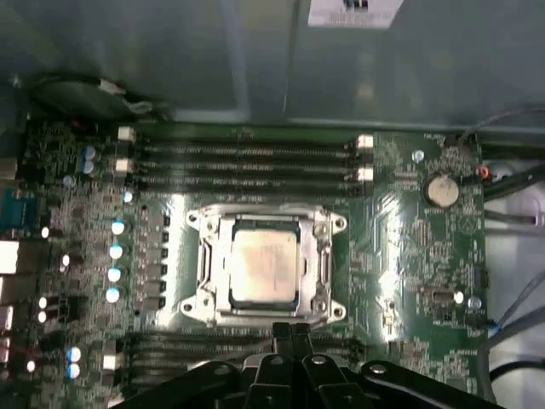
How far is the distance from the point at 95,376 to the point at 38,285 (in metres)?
0.067

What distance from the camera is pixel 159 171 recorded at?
21.7 cm

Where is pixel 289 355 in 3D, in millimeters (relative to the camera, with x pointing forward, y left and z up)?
(123, -7, -54)

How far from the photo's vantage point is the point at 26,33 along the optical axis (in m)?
0.136

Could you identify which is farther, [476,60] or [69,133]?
[69,133]

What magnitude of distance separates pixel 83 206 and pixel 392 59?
7.77 inches

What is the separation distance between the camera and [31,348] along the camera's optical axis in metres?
0.203

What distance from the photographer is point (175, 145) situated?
0.220 m

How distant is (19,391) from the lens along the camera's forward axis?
203mm

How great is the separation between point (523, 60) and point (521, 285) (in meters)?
0.159

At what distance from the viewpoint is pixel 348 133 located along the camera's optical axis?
8.73 inches

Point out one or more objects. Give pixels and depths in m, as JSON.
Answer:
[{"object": "cpu cover", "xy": [265, 221], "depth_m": 0.212}]

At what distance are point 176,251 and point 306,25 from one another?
14.9 centimetres

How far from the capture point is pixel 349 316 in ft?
0.694

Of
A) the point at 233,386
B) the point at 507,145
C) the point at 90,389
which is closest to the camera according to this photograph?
the point at 233,386

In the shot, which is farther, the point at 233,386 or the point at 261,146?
the point at 261,146

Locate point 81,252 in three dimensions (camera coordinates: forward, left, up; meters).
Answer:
(0.213, 0.120, -0.028)

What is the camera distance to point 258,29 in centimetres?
12.8
